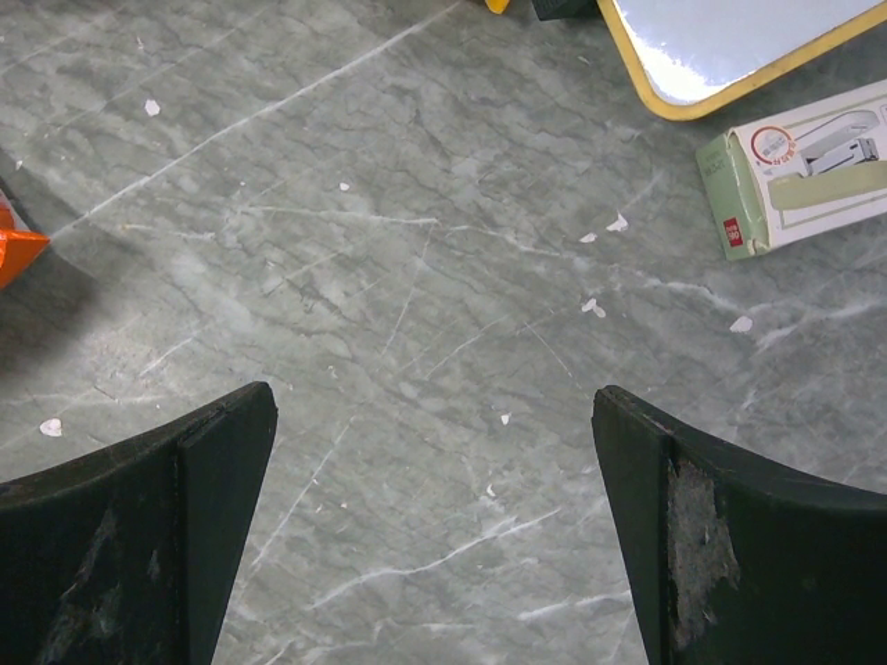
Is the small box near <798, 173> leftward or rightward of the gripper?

right

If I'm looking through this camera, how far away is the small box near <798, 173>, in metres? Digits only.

0.222

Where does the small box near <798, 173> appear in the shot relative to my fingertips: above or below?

above

